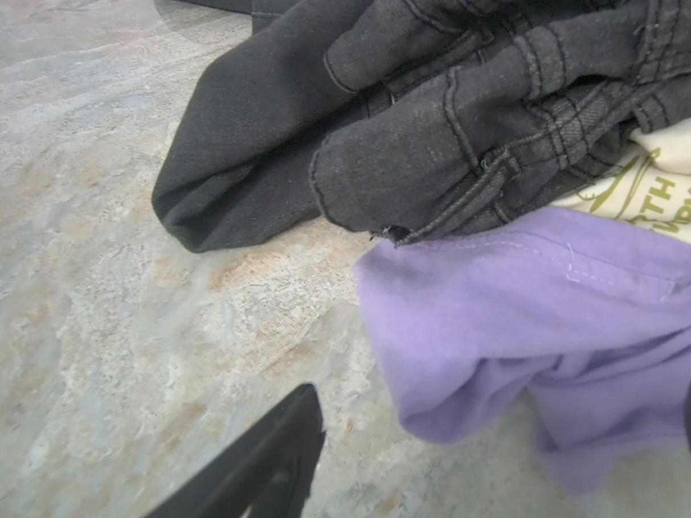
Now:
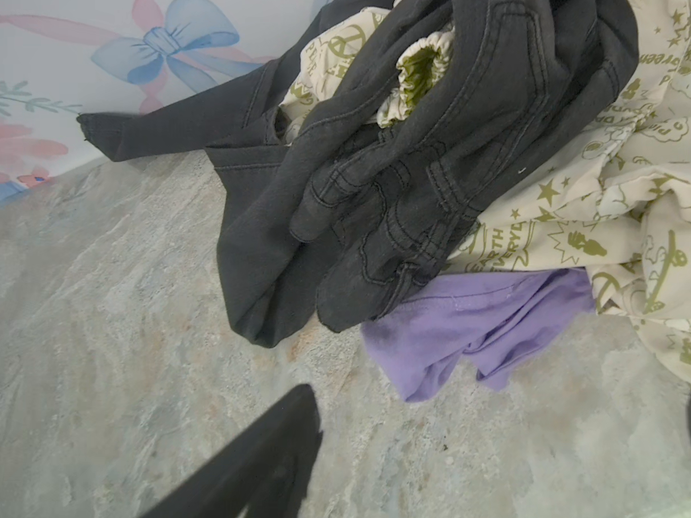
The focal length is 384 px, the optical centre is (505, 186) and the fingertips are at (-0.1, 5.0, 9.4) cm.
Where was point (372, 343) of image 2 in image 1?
[378, 282]
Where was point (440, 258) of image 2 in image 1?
[575, 163]
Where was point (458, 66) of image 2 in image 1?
out of view
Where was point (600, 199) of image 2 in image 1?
out of view
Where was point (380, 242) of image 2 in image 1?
[502, 56]
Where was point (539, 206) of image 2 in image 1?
out of view
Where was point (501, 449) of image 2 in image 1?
out of view
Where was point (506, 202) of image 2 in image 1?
out of view
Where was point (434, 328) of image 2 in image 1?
[516, 292]
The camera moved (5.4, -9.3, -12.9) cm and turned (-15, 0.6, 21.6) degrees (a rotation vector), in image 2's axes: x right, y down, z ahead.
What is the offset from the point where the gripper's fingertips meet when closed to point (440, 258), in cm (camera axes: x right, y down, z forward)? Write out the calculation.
In image 1: (575, 163)
Lens distortion: small
With the camera's turn undone = (575, 163) rotated by (15, -0.6, -21.6) degrees = (541, 35)
Shift in y = 35 − 258 = -223 px
Pixels from centre = 35 − 186 = -151 px
Depth = (focal length × move down − pixels from centre × move ahead) ÷ shift = (384 × (-9.3) − (-151) × (-12.9)) ÷ (-223) = (-3571.2 − 1947.9) ÷ (-223) = -5519.1 ÷ (-223) = 24.7 cm
Right of the camera ≈ -4.1 cm
Down from the camera ≈ 4.3 cm
Offset = (right, down, depth) − fingertips = (-4.1, 4.3, 24.7) − (-0.1, 5.0, 9.4) = (-4.0, -0.7, 15.3) cm
Is that point where the fingertips would close? no
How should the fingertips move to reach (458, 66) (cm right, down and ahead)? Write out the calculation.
In image 1: out of view, so can't triangulate
Depth by eye ≈ 21.2 cm
Right of the camera ≈ -2.6 cm
Down from the camera ≈ -6.2 cm
Offset = (right, down, depth) − fingertips = (-2.6, -6.2, 21.2) − (-0.1, 5.0, 9.4) = (-2.5, -11.2, 11.8) cm
Is that point where the fingertips would close? no
